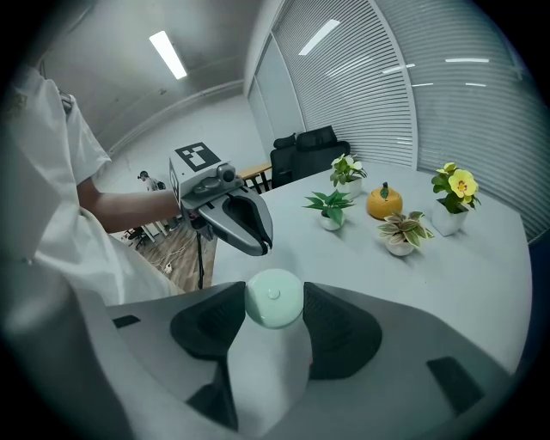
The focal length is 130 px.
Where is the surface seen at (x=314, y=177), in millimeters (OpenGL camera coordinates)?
(236, 251, -732)

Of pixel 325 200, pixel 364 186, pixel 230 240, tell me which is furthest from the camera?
pixel 364 186

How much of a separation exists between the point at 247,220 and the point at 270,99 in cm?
241.9

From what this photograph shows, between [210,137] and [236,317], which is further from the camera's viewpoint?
[210,137]

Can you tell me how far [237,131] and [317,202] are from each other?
11.985 ft

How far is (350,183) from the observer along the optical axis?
376 mm

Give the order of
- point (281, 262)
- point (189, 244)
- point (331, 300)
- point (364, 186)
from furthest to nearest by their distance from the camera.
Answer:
1. point (189, 244)
2. point (364, 186)
3. point (281, 262)
4. point (331, 300)

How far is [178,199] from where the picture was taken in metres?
0.167

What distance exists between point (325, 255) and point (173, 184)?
0.310m

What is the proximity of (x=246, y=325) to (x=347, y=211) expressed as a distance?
0.386m

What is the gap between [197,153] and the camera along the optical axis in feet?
0.532

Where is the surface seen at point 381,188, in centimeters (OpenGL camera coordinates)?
(27.8, 8.0, -27.4)

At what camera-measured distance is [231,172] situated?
0.182m

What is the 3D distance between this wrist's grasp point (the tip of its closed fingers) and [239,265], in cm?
22.6

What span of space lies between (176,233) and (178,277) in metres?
1.809

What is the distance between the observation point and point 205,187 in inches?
6.52

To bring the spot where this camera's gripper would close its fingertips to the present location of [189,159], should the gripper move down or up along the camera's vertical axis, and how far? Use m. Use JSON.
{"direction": "up", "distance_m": 0.137}

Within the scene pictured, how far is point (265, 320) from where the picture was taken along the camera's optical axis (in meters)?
0.083

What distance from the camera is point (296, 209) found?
1.543ft

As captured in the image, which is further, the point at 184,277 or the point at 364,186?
the point at 184,277

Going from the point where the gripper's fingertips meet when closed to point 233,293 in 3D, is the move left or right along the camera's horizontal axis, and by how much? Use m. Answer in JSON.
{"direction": "left", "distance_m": 0.022}

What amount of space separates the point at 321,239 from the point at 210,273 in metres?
1.443

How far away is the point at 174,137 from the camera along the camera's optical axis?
8.515ft

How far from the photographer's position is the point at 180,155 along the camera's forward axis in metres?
0.145

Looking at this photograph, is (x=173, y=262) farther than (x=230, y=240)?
Yes

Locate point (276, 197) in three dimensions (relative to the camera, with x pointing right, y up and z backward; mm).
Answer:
(10, 110, -630)

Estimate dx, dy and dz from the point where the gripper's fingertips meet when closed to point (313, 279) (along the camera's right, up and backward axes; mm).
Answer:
(80, -59, -118)
